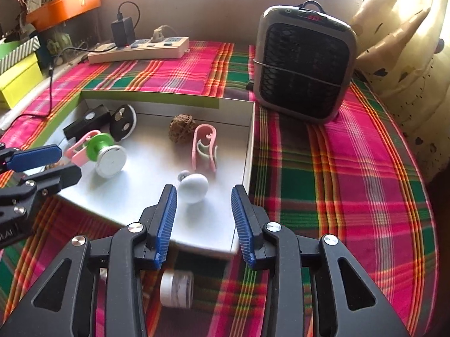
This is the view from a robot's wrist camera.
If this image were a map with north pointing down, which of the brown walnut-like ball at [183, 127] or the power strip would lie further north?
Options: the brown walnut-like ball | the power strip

the brown walnut-like ball

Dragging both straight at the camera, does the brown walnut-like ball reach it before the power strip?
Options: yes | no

yes

